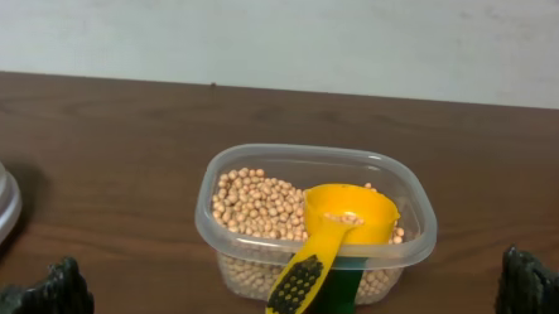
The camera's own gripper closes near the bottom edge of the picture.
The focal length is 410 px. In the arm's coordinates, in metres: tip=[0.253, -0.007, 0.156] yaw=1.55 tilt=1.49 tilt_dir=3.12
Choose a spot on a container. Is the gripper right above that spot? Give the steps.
Container: pixel (253, 257)
Going straight down, the gripper lands: below the image
Offset right in the image ≈ -0.012 m
Offset up in the image ≈ 0.112 m
Image right, in the arm's axes = (cos(yaw), sin(yaw)) = (cos(1.55), sin(1.55)) = (0.021, 1.000)
Image up, in the arm's axes = (-sin(yaw), cos(yaw)) = (-1.000, 0.021)
Move = offset right × image right + offset up × image up = -0.012 × (0.021, 1.000) + 0.112 × (-1.000, 0.021) = (-0.112, -0.010) m
Target = tip + move = (0.253, -0.007) + (-0.112, -0.010) = (0.141, -0.017) m
Distance to move = √((-0.112)² + (-0.010)²) = 0.112 m
Lined up (within 0.02 m)? 0.112 ≥ 0.02, so no
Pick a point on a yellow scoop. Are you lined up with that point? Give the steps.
Yellow scoop: pixel (336, 202)
Going straight down, the gripper lands: below the image
Offset right in the image ≈ 0.046 m
Offset up in the image ≈ 0.188 m
Image right, in the arm's axes = (cos(yaw), sin(yaw)) = (cos(1.55), sin(1.55)) = (0.021, 1.000)
Image up, in the arm's axes = (-sin(yaw), cos(yaw)) = (-1.000, 0.021)
Move = offset right × image right + offset up × image up = 0.046 × (0.021, 1.000) + 0.188 × (-1.000, 0.021) = (-0.187, 0.050) m
Target = tip + move = (0.253, -0.007) + (-0.187, 0.050) = (0.066, 0.043) m
Distance to move = √((-0.187)² + 0.050²) = 0.194 m
Lined up (within 0.02 m)? 0.194 ≥ 0.02, so no
